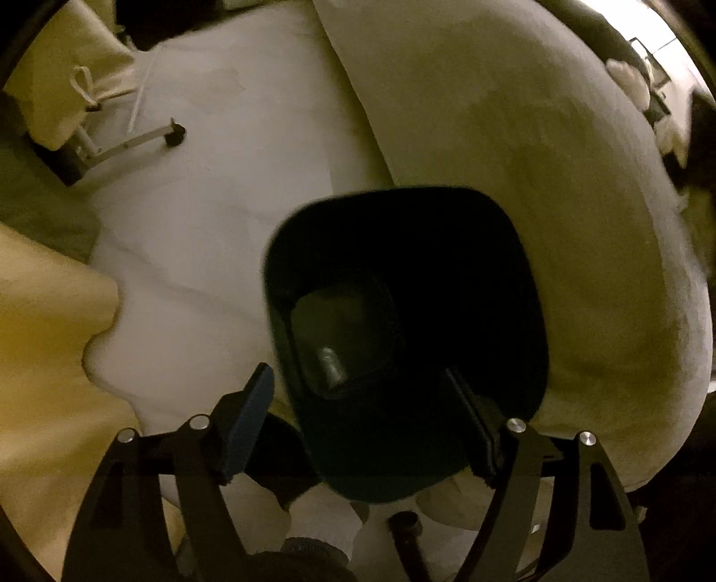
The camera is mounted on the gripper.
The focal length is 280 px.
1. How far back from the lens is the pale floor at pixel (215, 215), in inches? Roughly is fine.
17 inches.
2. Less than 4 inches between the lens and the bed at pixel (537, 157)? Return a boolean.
False
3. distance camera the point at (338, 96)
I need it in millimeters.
517 millimeters.
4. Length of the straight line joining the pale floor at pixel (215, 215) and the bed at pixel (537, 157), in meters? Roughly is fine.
0.47 meters.
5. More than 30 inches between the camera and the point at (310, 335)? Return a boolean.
False
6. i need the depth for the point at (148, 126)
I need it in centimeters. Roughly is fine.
40 centimeters.
